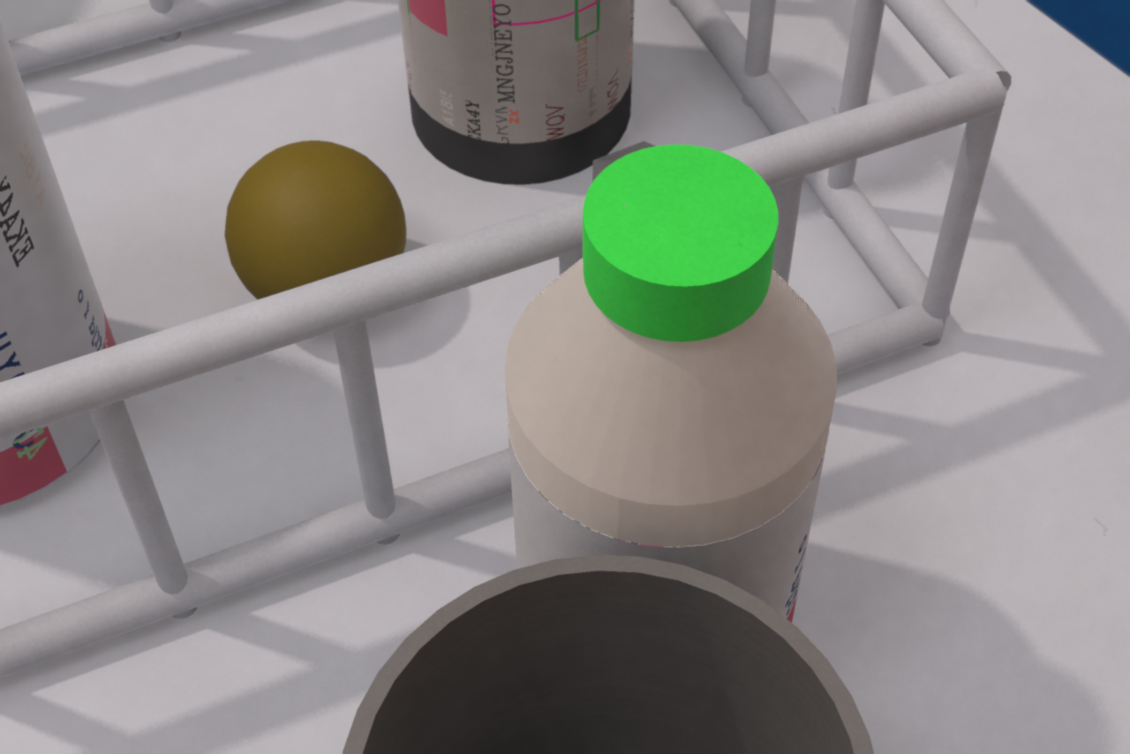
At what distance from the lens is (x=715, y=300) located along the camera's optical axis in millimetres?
248

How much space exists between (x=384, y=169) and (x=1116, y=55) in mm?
1337

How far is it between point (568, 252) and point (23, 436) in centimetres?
12.9

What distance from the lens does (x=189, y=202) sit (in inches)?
16.92

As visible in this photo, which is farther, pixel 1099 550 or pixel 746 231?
pixel 1099 550

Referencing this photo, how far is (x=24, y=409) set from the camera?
28.6cm

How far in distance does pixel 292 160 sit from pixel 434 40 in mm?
51

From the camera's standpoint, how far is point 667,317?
0.250 m

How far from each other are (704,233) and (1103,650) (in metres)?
0.154

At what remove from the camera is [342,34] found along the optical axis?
0.470m

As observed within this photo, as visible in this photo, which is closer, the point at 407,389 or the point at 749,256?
the point at 749,256

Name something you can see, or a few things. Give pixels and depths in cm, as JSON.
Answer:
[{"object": "bottle", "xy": [672, 383], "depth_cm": 25.9}]

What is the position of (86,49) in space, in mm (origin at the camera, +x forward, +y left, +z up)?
(457, 133, 91)

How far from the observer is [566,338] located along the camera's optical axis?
268 millimetres

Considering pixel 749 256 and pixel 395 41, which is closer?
pixel 749 256

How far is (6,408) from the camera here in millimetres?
285

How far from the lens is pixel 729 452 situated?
26.4 cm

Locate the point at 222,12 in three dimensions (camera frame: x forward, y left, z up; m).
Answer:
(0.467, 0.097, 0.103)
